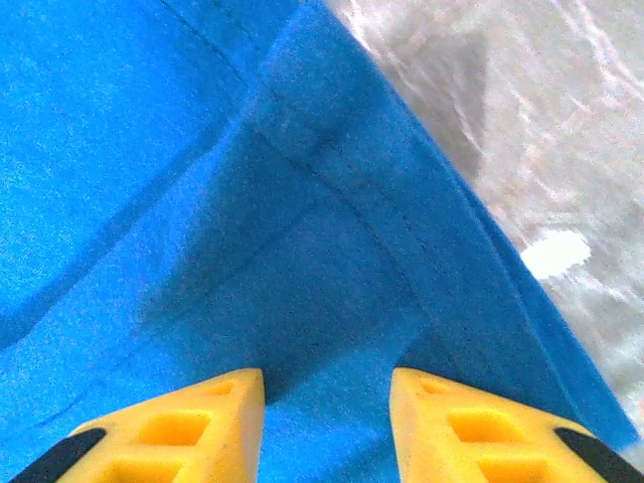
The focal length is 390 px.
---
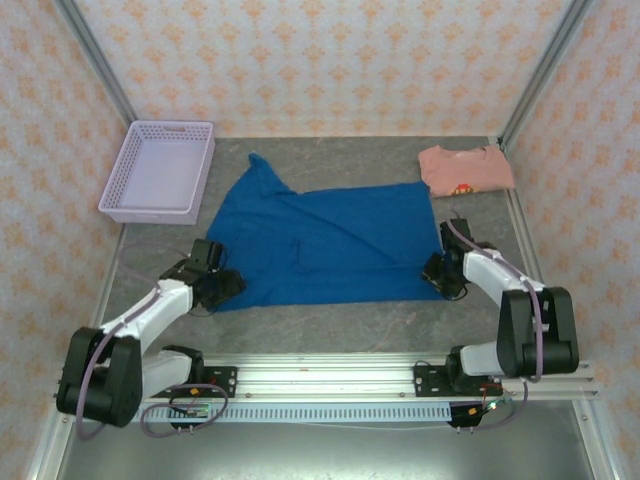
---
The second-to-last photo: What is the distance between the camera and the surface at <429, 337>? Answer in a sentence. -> Relative to the camera, the surface at <429, 337> sits at a depth of 3.5 inches.
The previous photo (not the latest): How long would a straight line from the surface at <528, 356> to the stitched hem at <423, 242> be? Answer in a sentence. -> The segment joining the surface at <528, 356> and the stitched hem at <423, 242> has a length of 1.3 inches.
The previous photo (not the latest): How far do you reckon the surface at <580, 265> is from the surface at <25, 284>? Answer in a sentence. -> distance from the surface at <580, 265> to the surface at <25, 284> is roughly 5.4 inches
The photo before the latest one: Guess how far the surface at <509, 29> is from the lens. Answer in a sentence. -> The surface at <509, 29> appears at a camera distance of 2.7 inches.
